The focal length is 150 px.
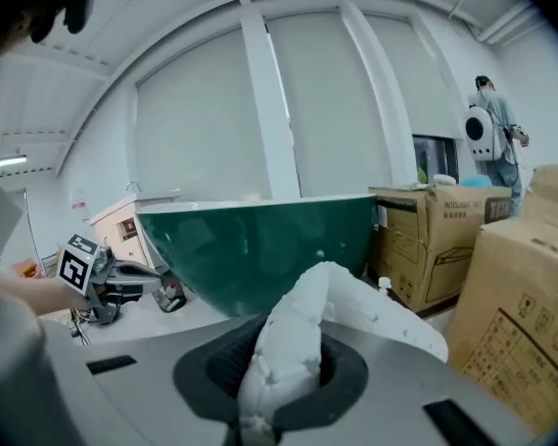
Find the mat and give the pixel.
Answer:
[291, 351]

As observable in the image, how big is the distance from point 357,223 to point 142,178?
208.8 centimetres

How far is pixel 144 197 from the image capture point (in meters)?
0.844

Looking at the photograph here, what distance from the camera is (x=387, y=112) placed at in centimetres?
92.2

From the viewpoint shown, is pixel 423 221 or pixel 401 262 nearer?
pixel 423 221

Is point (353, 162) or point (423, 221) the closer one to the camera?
point (423, 221)

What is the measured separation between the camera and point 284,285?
59.3cm

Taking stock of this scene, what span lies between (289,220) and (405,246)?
460mm

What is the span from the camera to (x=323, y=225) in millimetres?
524

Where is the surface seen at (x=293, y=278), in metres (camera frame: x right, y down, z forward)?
(0.059, 0.220, 0.584)

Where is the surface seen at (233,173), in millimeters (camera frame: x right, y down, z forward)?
(-381, -421, 1259)

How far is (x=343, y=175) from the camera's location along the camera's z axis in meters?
1.153

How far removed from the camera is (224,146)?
48.16 inches

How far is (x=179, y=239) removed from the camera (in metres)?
0.515

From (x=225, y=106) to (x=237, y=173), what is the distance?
2.016ft

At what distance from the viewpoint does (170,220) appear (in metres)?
0.493

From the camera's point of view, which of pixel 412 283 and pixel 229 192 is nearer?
pixel 412 283

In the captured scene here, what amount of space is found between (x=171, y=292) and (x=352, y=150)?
5.354ft
